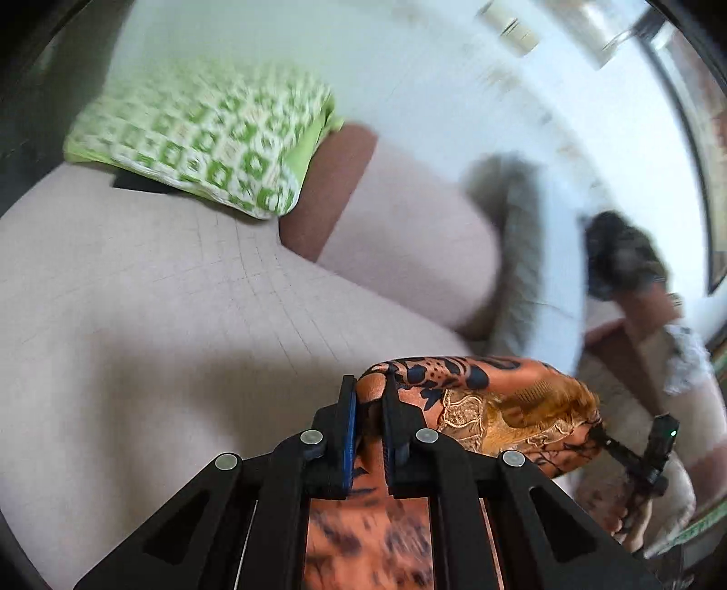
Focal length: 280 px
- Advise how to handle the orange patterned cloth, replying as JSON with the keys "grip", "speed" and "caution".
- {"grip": "gentle but secure pinch on a folded edge", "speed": "slow and smooth", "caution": "avoid snagging or pulling on the decorative gold trim"}
- Quick one: depth of the pale quilted sofa seat located at 159,295? Use metres.
- 0.264 metres
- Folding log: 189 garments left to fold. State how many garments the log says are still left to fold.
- There are 189 garments left to fold.
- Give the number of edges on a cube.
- Twelve edges
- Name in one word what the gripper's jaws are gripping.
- Fabric
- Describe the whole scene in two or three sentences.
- A black gripper holds a piece of orange patterned fabric over a pale, padded seat or mattress. A green-and-white patterned pillow and a beige-and-brown cushion rest along the back, near a light-coloured wall. On the right, a hand is partly visible holding a dark device near the far end of the fabric.
